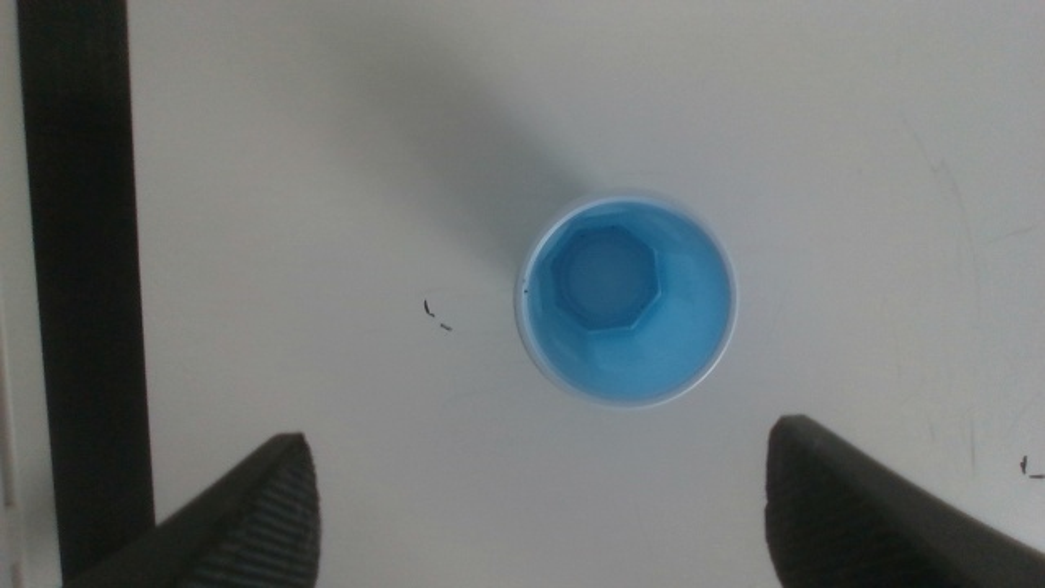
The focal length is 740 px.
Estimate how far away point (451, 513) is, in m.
0.320
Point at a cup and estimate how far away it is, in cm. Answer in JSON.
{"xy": [629, 302], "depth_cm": 31.3}
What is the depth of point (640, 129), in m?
0.310
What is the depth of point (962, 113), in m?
0.309
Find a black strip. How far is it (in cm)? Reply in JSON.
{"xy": [90, 278], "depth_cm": 31.8}
